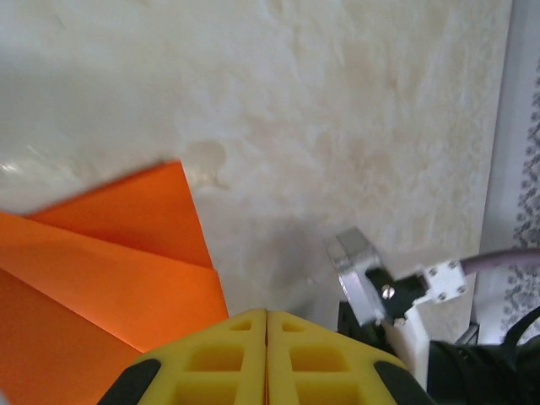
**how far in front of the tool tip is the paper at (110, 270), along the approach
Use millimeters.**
45

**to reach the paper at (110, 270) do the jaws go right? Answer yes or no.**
No

